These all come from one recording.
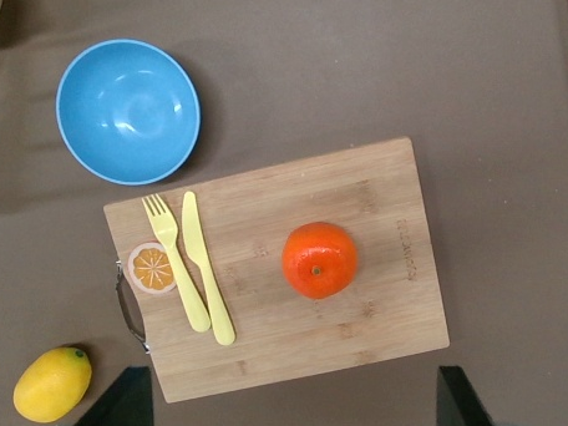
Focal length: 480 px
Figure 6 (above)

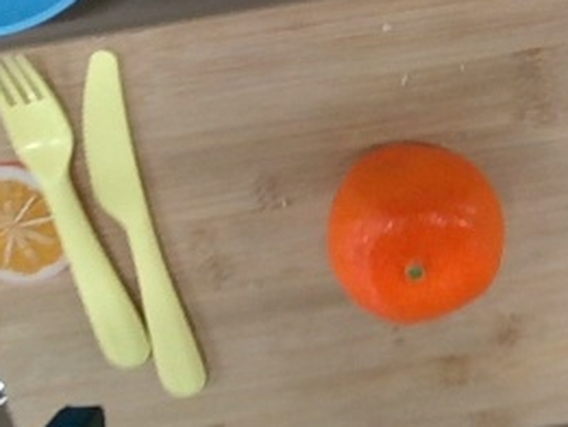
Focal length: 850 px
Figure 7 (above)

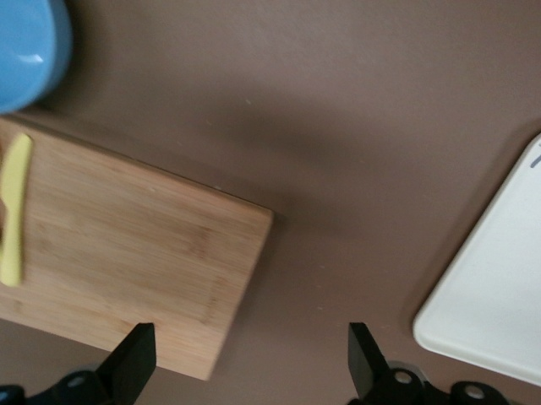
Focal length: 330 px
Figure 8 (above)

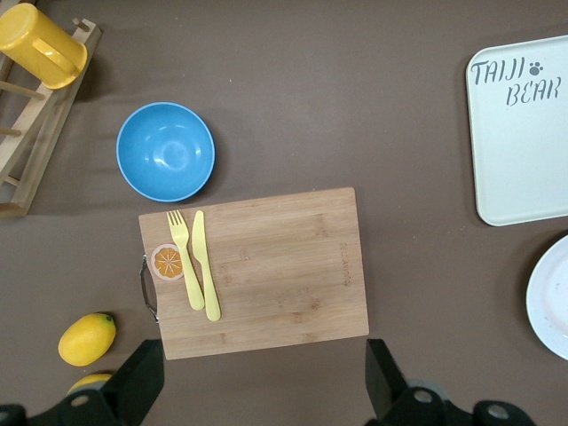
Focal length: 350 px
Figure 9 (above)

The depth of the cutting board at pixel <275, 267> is 0.530 m.
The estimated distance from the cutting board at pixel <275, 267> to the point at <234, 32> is 0.353 m.
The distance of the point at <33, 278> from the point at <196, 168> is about 0.322 m.
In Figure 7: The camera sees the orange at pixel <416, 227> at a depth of 0.329 m.
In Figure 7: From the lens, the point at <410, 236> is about 0.330 m away.
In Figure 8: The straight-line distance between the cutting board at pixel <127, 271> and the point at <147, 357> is 0.224 m.
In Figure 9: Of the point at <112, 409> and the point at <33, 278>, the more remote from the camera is the point at <33, 278>.
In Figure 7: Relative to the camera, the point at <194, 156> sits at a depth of 0.383 m.
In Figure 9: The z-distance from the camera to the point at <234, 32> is 0.500 m.
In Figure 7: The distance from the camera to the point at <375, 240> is 0.334 m.
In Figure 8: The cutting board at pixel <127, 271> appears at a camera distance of 0.343 m.
